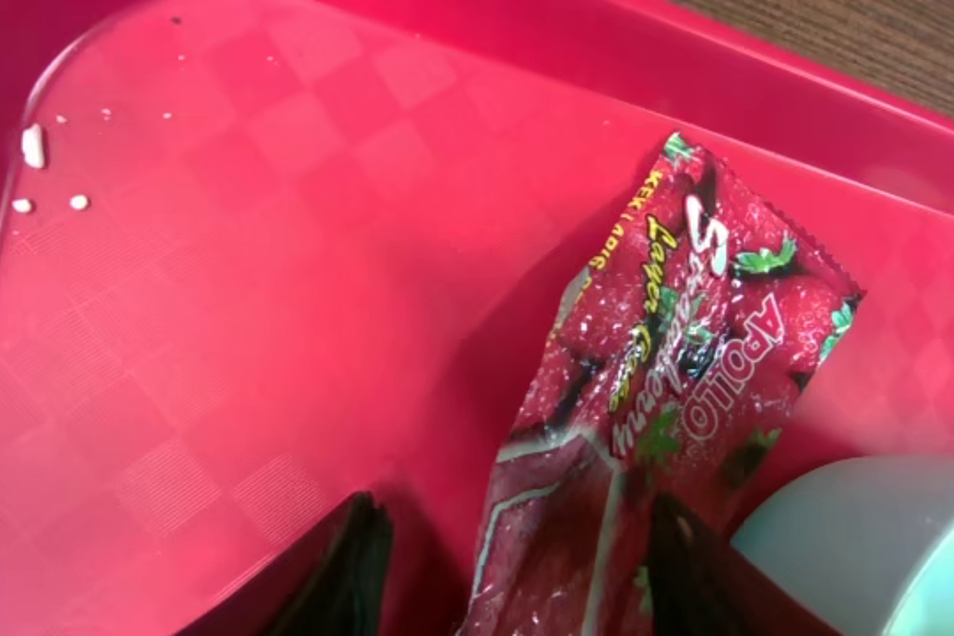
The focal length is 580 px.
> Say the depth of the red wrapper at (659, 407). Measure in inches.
Measured from the camera, the red wrapper at (659, 407) is 4.1 inches away.
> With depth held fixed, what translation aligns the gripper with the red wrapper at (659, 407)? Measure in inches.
The lateral and vertical move bringing the gripper in line with the red wrapper at (659, 407) is 1.0 inches right and 0.5 inches up.
